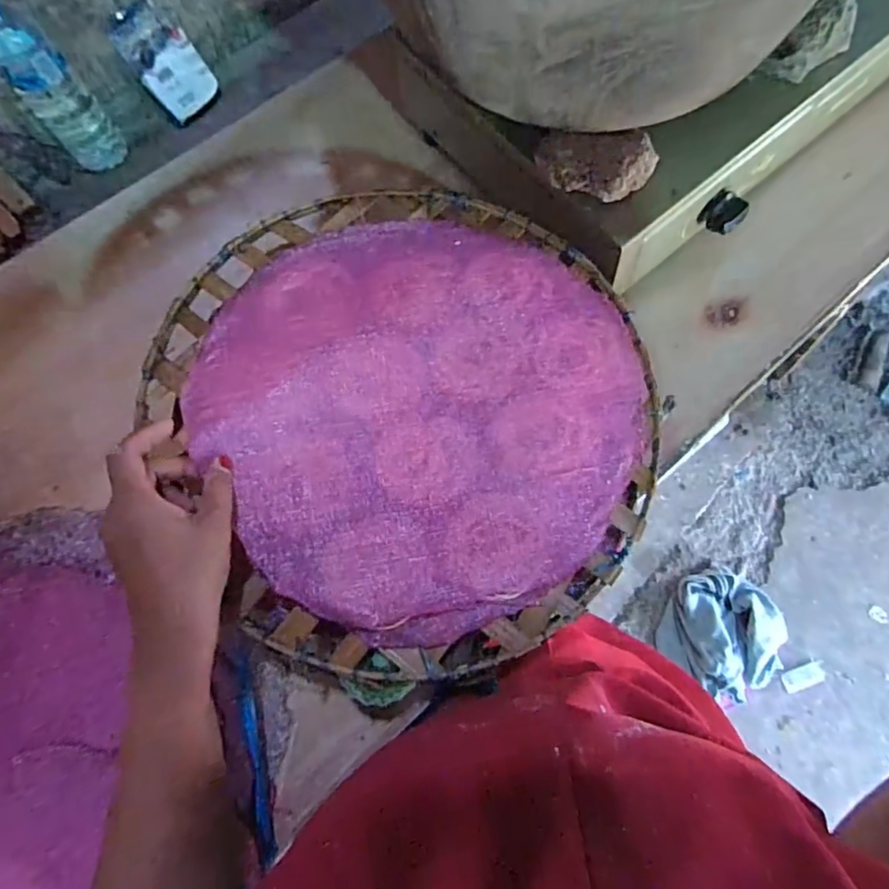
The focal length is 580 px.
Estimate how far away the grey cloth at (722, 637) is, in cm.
135.5
